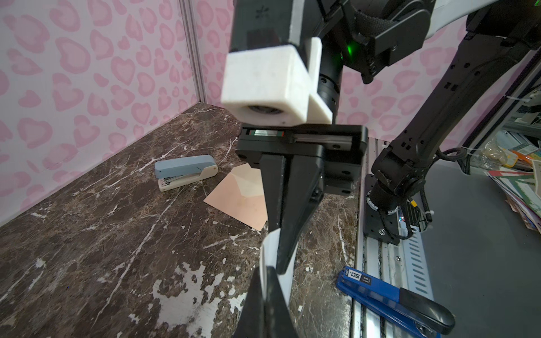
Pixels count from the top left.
Find the true width of the blue-grey stapler near column 181, row 171.
I'd say 6.6cm.

How far from the camera would you say the peach-orange paper rectangle near column 237, row 197 is?
47.9cm or so.

